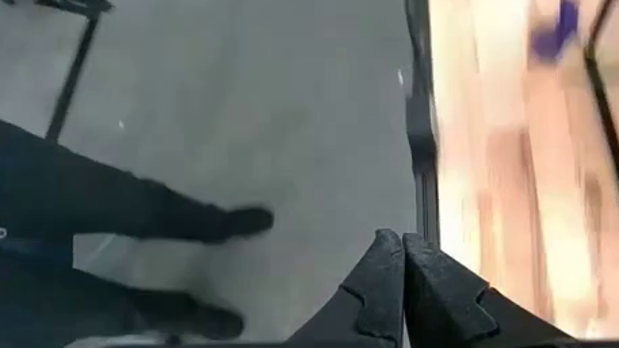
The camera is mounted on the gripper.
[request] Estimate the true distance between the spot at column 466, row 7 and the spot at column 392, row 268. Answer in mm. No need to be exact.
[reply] roughly 518 millimeters
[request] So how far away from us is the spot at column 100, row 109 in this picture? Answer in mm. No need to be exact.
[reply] roughly 1833 millimeters
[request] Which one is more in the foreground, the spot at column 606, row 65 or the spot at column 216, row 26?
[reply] the spot at column 606, row 65
